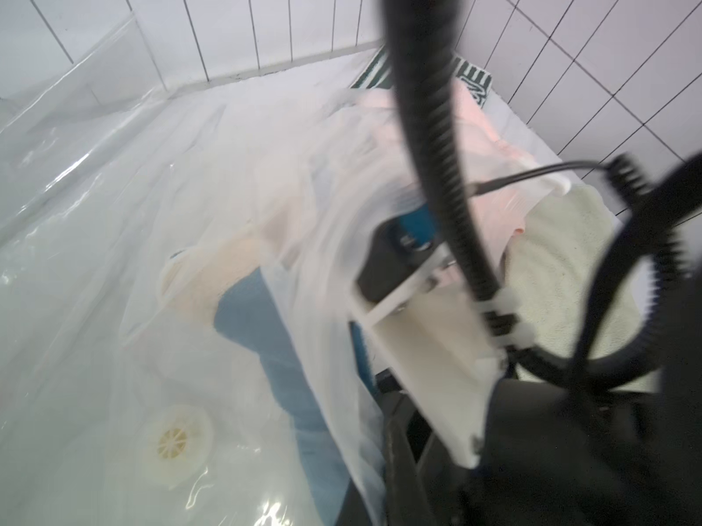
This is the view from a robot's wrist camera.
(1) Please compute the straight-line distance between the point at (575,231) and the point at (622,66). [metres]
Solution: About 0.230 m.
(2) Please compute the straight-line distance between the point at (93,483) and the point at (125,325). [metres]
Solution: About 0.111 m.
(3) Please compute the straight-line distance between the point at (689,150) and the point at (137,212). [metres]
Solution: About 0.677 m.
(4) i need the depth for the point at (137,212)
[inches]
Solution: About 12.5 in.
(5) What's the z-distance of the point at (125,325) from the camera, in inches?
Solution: About 10.8 in.
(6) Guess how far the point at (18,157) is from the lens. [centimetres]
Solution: About 32.0 cm.
